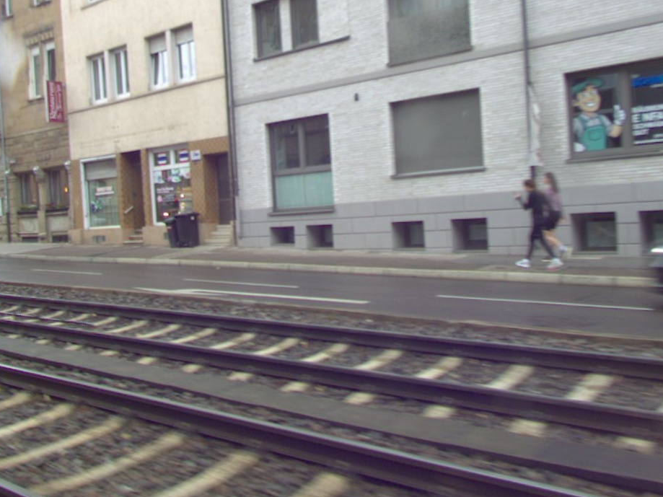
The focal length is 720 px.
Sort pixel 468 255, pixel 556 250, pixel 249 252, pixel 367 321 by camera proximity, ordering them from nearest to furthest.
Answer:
pixel 367 321 < pixel 556 250 < pixel 468 255 < pixel 249 252

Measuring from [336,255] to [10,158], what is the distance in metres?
17.1

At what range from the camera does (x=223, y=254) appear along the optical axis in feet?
65.3

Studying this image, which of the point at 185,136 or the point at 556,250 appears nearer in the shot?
the point at 556,250

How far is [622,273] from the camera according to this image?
13.0 metres

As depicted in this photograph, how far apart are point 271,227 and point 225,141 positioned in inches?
123

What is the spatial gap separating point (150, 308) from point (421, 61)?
31.8 feet

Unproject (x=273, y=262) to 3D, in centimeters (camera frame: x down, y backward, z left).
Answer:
(34, -1725, 140)

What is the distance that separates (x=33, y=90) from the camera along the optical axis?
27418 millimetres

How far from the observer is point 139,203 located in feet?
81.9

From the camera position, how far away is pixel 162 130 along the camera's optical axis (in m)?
22.8

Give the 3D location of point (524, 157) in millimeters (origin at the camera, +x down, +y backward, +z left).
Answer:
(-1925, -15920, -4128)

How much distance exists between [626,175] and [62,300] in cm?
1097

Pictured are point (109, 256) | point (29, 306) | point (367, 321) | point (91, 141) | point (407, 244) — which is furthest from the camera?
point (91, 141)

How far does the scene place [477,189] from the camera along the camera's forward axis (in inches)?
654

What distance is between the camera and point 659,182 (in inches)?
567

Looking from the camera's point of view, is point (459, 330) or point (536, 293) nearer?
point (459, 330)

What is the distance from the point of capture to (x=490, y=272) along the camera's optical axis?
13.8 meters

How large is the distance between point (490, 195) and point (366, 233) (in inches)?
134

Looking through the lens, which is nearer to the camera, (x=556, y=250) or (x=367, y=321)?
(x=367, y=321)

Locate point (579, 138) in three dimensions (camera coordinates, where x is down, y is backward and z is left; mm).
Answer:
(-2240, -15389, -5123)

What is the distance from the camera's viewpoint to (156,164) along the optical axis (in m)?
23.7

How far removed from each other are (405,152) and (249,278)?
5.37 metres
